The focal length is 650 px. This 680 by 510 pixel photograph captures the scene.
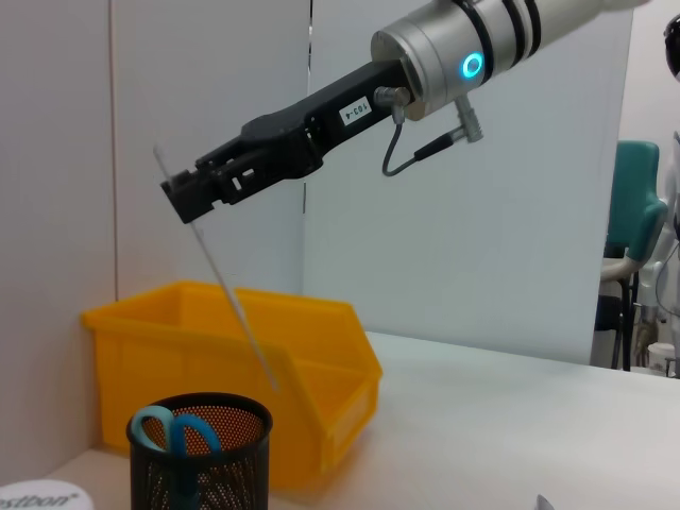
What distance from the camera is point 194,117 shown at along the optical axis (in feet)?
2.123

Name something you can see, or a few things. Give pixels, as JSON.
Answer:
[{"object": "clear ruler", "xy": [228, 292]}]

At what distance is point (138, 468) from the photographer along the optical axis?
1.158 feet

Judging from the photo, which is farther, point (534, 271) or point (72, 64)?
point (534, 271)

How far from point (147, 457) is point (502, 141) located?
0.626 meters

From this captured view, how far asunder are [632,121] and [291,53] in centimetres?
177.9

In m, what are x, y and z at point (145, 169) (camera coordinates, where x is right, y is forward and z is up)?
(-0.168, 0.581, 0.079)

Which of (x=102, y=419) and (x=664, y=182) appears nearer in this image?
(x=102, y=419)

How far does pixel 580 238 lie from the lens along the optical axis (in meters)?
0.817

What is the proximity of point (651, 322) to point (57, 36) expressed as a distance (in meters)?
2.284

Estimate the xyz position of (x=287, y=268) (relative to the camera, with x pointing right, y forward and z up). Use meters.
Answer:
(-0.063, 0.909, -0.015)

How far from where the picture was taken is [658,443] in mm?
611

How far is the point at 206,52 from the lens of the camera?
0.655 m

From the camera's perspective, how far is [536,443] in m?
0.601

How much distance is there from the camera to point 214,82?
2.204 feet

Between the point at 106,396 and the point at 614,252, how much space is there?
1546mm

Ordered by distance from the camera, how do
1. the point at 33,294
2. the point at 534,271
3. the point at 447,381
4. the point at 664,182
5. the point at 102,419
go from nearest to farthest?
the point at 33,294, the point at 102,419, the point at 447,381, the point at 534,271, the point at 664,182

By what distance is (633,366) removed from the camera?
88.03 inches
